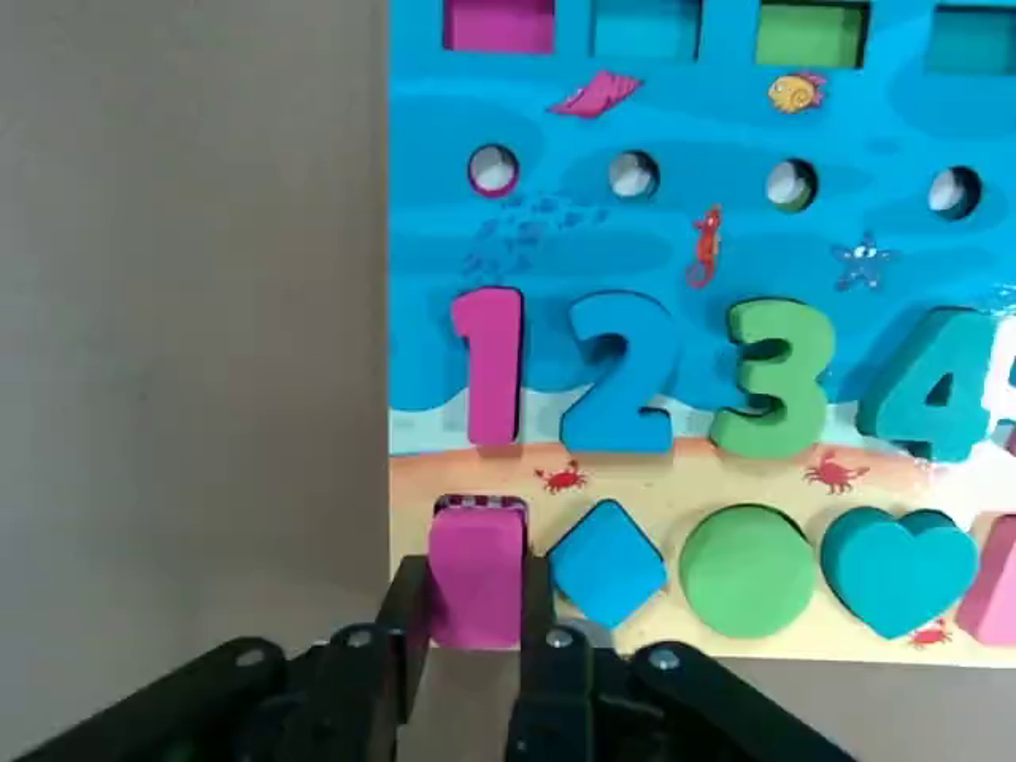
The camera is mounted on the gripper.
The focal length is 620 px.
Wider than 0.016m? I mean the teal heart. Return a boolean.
True

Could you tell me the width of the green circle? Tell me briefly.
I'd estimate 0.035m.

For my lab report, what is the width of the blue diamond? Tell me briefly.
Roughly 0.027m.

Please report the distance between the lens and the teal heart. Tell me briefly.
About 0.153m from the camera.

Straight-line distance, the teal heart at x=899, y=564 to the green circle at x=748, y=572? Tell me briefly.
I'd say 0.037m.

